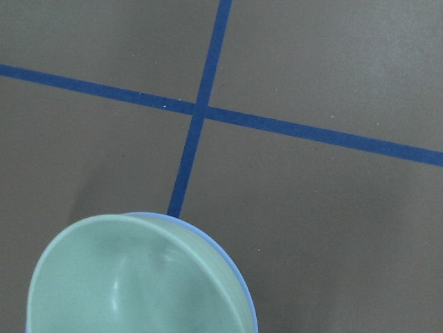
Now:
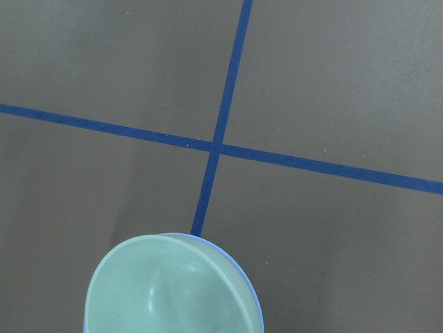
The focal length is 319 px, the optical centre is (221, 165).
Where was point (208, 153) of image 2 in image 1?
[189, 117]
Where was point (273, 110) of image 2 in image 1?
[270, 66]
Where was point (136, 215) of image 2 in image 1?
[100, 191]
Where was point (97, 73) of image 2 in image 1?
[55, 15]
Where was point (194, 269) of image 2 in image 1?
[170, 257]
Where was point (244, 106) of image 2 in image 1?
[236, 61]
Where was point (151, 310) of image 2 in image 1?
[115, 307]
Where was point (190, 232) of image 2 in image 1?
[166, 211]
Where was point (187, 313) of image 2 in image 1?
[161, 310]
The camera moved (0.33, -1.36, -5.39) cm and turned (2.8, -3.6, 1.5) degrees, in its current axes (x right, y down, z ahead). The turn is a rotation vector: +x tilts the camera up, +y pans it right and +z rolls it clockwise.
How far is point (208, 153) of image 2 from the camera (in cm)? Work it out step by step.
Match in image 1: (189, 117)
Lens distortion: small
Corrected for the turn = (189, 117) rotated by (-2.8, 3.6, -1.5) degrees = (208, 134)
Disparity in y = 134 - 153 = -19 px
Pixels from centre = 134 - 165 = -31 px
Depth = (focal length * move down - pixels from centre * move ahead) / disparity = (319 * (-1.36) - (-31) * (-5.39)) / (-19) = (-433.84 - 167.09) / (-19) = -600.93 / (-19) = 31.6 cm
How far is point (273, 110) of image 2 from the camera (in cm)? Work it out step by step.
Match in image 1: (270, 66)
Lens distortion: small
Corrected for the turn = (270, 66) rotated by (-2.8, 3.6, -1.5) degrees = (287, 80)
Disparity in y = 80 - 110 = -30 px
Pixels from centre = 80 - 165 = -85 px
Depth = (focal length * move down - pixels from centre * move ahead) / disparity = (319 * (-1.36) - (-85) * (-5.39)) / (-30) = (-433.84 - 458.15) / (-30) = -891.99 / (-30) = 29.7 cm
